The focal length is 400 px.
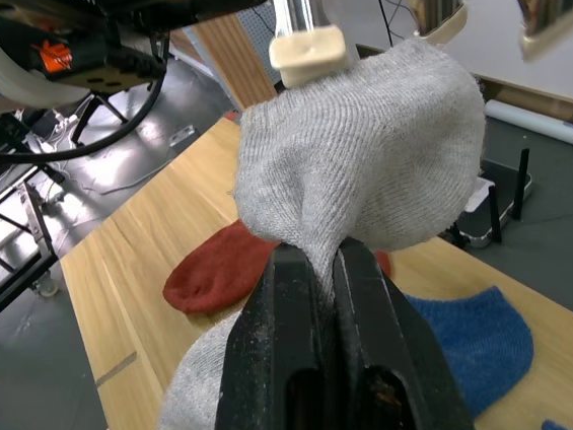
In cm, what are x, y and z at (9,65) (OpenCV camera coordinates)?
(-10.2, -5.5, 14.0)

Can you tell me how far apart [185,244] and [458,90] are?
1.175 feet

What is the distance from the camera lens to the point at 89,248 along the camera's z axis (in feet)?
1.66

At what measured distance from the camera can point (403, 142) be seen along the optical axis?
0.10m

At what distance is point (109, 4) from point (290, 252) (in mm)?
105

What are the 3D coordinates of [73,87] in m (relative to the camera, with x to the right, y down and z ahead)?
(-0.090, -0.054, 0.162)

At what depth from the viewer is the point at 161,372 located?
34.5 cm

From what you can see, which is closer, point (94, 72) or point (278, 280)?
point (278, 280)

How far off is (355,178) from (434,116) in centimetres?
3.3

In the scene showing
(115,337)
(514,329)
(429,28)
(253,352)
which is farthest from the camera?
(115,337)

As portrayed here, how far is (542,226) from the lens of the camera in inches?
36.72

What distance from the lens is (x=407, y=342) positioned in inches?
2.51

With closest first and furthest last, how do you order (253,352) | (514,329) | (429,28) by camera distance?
1. (253,352)
2. (429,28)
3. (514,329)

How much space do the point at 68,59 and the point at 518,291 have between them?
0.921ft

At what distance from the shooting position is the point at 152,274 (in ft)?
1.37

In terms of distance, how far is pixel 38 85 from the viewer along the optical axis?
150 millimetres

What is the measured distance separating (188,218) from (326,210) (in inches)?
15.06

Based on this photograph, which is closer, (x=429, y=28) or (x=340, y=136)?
(x=340, y=136)

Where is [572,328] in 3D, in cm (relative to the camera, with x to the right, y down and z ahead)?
(17.1, 6.8, 23.8)

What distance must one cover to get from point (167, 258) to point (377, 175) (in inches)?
14.25

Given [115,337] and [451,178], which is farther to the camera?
[115,337]

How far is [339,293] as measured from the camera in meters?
0.08

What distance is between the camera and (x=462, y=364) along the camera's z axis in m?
0.25
